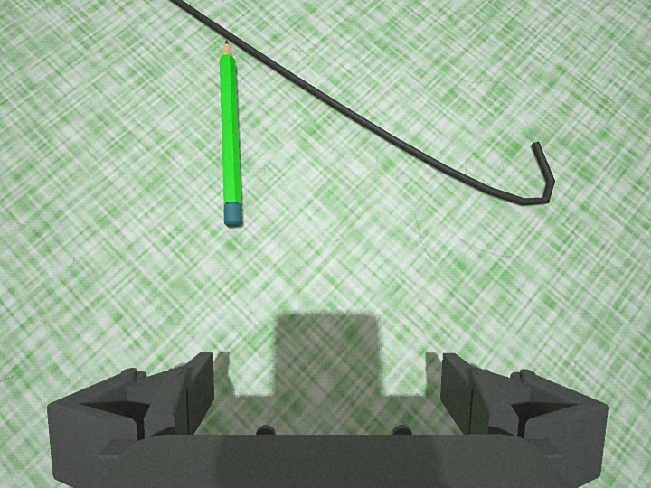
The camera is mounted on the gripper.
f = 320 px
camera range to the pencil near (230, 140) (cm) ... 16.8
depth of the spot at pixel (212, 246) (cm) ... 16.4
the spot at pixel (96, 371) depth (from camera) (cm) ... 14.9
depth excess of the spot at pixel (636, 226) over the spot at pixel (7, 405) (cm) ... 3.0
